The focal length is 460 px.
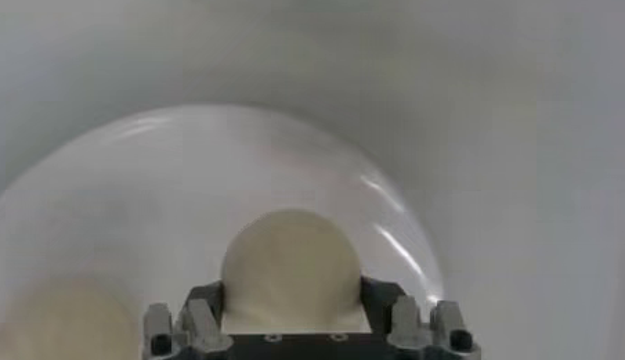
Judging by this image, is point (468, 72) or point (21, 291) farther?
point (468, 72)

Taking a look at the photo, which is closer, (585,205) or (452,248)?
(452,248)

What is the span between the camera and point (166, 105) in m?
0.27

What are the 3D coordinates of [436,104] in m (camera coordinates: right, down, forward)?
(0.084, -0.052, 0.323)

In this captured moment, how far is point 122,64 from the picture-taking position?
0.26m

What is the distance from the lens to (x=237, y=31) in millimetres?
282

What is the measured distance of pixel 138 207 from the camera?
0.26m

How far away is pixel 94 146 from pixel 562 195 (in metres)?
0.33

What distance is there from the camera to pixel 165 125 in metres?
0.25

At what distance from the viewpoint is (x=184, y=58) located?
0.895 ft

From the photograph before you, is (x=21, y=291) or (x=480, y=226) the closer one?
(x=21, y=291)

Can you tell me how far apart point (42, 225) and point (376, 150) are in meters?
0.21

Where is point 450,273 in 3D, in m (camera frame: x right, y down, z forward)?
(0.097, 0.066, 0.332)

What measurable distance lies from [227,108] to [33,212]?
121mm

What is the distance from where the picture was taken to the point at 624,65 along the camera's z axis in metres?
0.37

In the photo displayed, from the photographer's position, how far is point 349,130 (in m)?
0.30

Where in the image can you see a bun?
(292,270)

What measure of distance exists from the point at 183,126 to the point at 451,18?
0.652 feet
